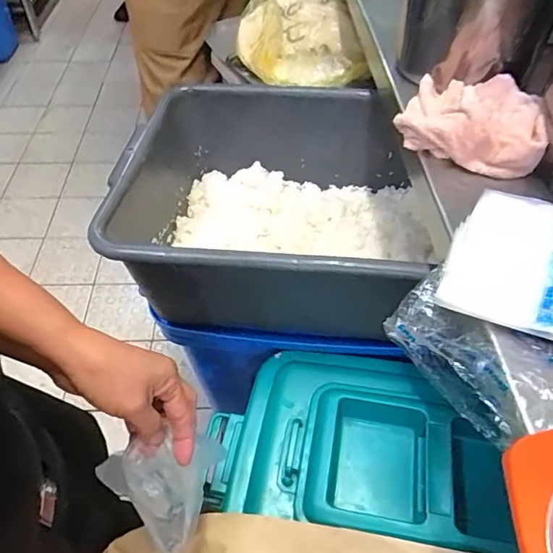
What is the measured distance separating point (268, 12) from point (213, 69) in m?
0.186

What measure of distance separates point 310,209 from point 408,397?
33.6 centimetres

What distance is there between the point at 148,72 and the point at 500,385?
106.9 centimetres

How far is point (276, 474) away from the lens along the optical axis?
1.850ft

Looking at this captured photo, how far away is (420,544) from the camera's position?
0.463 m

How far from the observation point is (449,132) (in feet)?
1.557

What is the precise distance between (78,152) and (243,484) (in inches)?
75.71

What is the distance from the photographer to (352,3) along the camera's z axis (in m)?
0.859

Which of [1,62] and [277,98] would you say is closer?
[277,98]

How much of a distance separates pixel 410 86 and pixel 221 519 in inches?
22.22

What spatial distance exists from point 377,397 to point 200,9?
900 mm

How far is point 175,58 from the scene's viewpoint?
3.498ft

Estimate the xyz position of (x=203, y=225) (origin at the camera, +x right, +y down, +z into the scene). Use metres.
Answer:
(-0.119, -0.084, 0.789)

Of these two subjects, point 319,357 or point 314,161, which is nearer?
point 319,357

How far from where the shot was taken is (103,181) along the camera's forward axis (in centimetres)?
210.1

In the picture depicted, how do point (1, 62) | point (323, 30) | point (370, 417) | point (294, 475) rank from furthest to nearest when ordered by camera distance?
point (1, 62)
point (323, 30)
point (370, 417)
point (294, 475)

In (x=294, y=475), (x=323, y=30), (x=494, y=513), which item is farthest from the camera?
(x=323, y=30)

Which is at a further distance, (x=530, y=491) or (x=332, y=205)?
(x=332, y=205)

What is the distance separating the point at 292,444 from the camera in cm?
57.2

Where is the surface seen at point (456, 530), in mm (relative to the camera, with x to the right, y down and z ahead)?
(178, 251, 476)

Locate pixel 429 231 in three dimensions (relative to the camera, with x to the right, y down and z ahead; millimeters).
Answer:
(231, -67, 726)

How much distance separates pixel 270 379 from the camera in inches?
25.72

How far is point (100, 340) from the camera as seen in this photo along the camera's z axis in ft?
1.169
